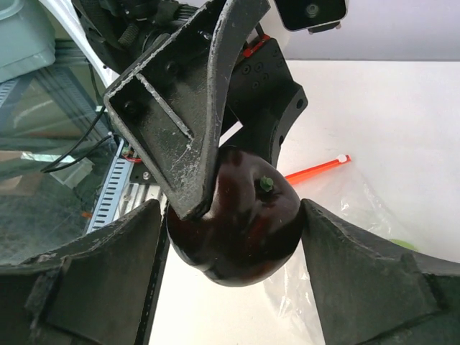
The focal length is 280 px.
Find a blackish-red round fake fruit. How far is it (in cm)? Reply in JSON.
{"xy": [246, 236], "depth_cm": 11.6}
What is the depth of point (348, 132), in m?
0.539
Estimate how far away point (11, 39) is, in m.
0.622
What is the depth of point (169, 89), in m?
0.147
